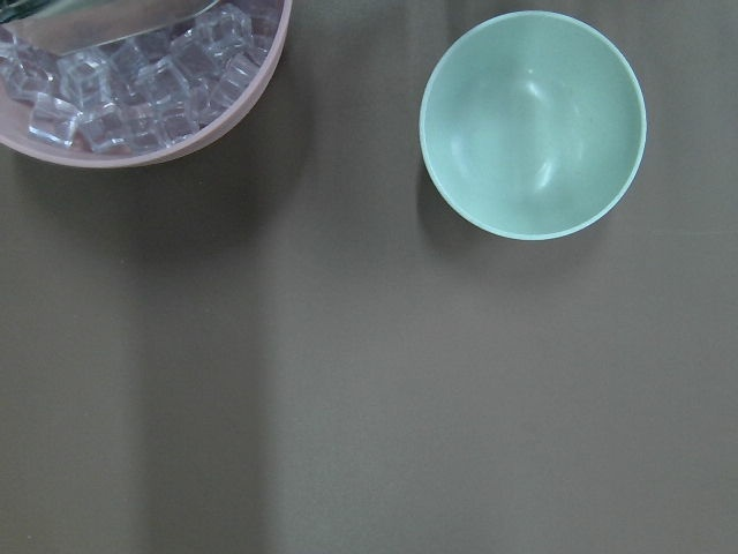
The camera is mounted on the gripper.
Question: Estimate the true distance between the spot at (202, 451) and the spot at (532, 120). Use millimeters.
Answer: 320 mm

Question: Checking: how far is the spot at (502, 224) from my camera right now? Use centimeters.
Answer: 33.0 cm

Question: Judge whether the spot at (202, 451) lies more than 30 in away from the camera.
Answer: Nope

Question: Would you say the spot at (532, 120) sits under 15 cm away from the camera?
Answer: Nope

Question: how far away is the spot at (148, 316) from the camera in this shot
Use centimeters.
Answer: 36.5 cm

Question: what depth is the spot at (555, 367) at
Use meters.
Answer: 0.373 m

